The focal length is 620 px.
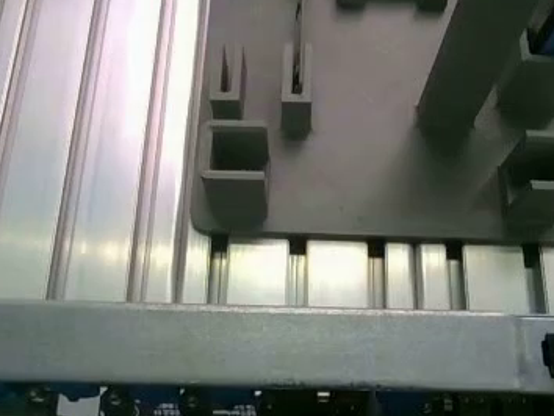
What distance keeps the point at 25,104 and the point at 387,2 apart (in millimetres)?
214

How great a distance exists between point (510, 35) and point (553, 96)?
8.3 cm

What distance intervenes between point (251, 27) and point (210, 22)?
0.024 meters

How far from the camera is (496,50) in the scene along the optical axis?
0.269 meters

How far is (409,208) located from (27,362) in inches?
8.99

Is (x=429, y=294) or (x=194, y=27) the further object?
(x=194, y=27)

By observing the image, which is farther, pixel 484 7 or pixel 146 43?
pixel 146 43

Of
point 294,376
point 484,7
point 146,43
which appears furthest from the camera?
point 146,43

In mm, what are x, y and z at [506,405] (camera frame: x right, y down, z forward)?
(94, 81, 244)

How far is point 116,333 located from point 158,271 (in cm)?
18.7

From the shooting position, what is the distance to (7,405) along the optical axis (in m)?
0.159

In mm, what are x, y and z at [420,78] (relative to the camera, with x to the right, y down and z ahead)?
(80, -72, 346)

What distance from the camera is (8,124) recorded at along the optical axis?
1.129 ft

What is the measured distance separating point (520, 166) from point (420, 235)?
0.059 metres

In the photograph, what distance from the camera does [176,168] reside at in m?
0.333

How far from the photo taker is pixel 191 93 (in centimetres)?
35.2

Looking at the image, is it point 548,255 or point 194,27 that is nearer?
point 548,255

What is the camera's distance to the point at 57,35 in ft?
1.207

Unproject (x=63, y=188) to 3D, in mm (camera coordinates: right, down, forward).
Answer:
(-112, -10, 328)

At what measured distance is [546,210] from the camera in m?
0.295

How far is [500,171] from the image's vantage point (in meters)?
0.321

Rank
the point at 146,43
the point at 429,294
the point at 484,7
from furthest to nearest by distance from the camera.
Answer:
the point at 146,43 → the point at 429,294 → the point at 484,7

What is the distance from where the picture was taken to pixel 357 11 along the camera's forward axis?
36.5 centimetres
